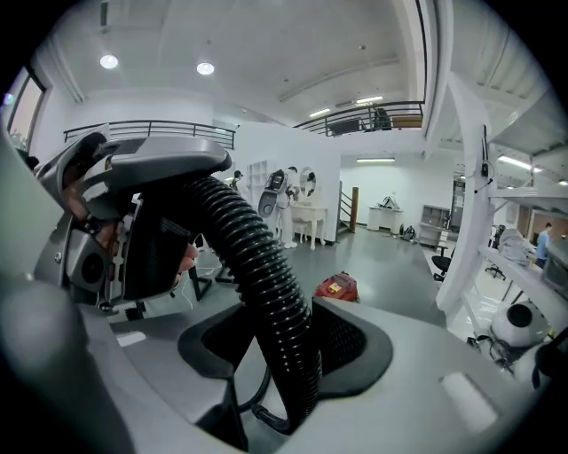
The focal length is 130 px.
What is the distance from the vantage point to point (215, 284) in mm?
1389

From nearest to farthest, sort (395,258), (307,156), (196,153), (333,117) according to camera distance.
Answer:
(196,153)
(395,258)
(307,156)
(333,117)

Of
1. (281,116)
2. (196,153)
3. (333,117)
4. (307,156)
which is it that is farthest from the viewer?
(281,116)

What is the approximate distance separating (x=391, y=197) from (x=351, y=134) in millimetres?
2367

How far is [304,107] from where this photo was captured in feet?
18.69

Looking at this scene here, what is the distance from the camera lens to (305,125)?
4.30m

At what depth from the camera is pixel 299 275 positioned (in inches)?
64.91

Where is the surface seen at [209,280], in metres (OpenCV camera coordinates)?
(-0.856, 0.573, 1.364)

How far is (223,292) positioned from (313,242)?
1.73 m

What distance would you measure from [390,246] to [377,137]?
9.499ft

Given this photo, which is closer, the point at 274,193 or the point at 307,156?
the point at 274,193

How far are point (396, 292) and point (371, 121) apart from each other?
4.32 m

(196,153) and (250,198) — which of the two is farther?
(250,198)

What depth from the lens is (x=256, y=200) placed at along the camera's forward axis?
12.319 feet

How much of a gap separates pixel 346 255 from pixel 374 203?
3.22 metres

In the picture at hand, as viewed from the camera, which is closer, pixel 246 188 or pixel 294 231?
pixel 294 231

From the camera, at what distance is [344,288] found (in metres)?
0.75

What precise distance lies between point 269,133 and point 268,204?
2.48 m

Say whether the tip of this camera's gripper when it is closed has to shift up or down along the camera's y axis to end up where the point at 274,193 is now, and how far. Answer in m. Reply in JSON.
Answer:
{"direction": "up", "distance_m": 0.640}

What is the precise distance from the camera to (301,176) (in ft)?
9.24

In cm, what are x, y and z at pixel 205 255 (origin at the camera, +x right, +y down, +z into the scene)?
(-134.5, 43.6, 208.9)

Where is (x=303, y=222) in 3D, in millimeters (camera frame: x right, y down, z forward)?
(406, -169, 2743)

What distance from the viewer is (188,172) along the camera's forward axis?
71 mm

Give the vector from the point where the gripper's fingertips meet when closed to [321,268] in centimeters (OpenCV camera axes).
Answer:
(53.5, 48.2, 171.6)

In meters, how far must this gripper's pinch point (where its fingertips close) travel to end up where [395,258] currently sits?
2.81

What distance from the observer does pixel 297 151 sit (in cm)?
276.5

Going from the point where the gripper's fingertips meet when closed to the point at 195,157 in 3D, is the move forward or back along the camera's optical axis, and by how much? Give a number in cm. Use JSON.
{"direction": "back", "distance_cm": 3.7}
